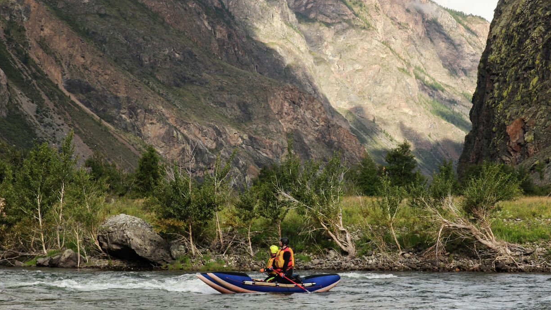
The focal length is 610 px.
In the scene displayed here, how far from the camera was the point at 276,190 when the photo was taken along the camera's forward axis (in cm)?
4812

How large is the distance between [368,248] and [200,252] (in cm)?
1336

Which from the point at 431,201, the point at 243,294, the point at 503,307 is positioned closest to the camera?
the point at 503,307

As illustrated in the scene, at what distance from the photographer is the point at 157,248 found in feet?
155

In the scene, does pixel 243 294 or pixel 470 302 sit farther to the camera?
pixel 243 294

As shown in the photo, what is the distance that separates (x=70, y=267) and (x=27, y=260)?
21.4 ft

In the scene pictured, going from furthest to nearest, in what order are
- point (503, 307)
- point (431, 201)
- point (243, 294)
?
point (431, 201) → point (243, 294) → point (503, 307)

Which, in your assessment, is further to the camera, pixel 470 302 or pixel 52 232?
pixel 52 232

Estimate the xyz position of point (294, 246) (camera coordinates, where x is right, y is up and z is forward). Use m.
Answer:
(1.55, -7.31, 48.79)

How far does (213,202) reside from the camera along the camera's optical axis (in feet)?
159

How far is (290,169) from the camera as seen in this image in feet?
162

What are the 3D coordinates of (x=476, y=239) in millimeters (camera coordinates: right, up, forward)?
(14065, -5922, 42254)

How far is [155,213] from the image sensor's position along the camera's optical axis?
5153 cm

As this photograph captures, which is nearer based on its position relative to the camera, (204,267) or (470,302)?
(470,302)

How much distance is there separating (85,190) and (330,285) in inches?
1175

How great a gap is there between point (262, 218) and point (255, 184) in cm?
423

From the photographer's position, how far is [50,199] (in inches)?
2083

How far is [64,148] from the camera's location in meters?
56.9

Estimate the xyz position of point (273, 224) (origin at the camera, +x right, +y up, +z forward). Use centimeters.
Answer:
(-11, -572, 5010)

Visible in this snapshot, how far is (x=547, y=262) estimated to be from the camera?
130ft

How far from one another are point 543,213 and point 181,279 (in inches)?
1165

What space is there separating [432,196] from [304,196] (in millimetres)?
9805

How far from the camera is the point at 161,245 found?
47660 millimetres
